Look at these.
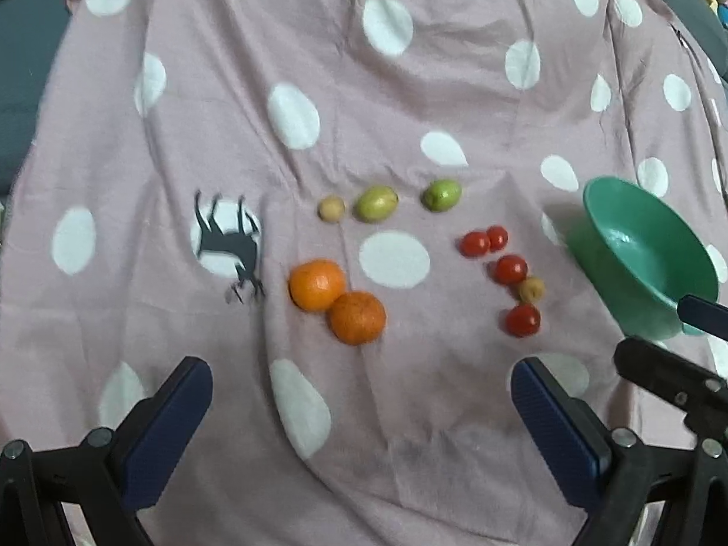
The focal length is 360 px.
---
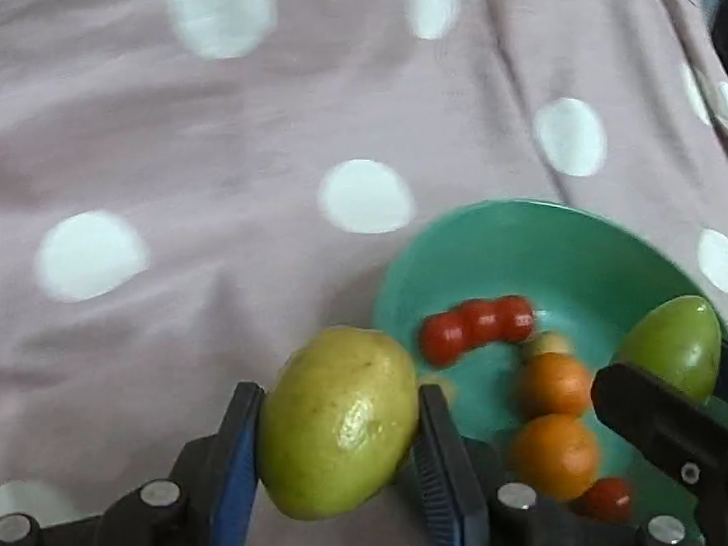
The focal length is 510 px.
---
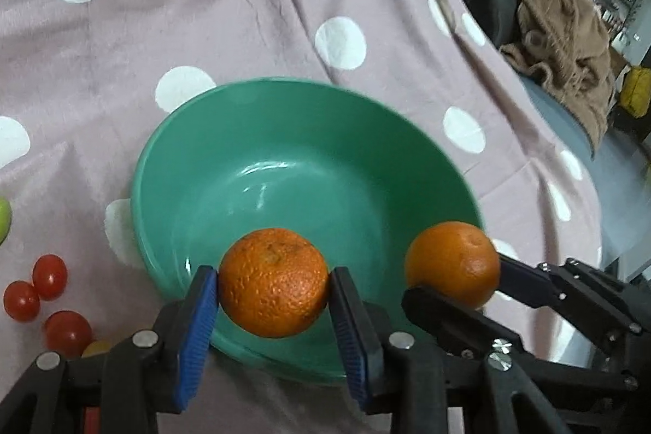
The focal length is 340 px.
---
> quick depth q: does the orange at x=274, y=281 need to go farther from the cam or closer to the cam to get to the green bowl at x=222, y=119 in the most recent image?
Farther
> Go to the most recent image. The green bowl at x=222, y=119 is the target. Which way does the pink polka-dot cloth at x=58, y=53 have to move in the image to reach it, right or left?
Right
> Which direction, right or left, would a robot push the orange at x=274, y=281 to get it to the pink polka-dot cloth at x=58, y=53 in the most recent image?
Left
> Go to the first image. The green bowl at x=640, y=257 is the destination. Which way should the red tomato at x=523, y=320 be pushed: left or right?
Right
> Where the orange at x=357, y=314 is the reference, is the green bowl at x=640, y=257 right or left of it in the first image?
Right
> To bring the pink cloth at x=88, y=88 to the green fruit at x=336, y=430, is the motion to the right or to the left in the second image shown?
Right
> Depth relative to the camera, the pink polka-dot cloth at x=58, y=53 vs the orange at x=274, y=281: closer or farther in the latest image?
Farther
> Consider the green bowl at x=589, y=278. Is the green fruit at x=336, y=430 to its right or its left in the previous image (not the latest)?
Left
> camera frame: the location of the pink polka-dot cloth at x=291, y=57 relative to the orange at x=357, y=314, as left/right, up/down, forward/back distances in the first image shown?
75 mm left / 262 mm up / 83 mm forward
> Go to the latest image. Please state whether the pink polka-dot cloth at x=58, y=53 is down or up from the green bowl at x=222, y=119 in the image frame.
Up
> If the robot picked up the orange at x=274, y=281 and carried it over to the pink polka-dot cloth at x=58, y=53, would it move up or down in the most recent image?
Up
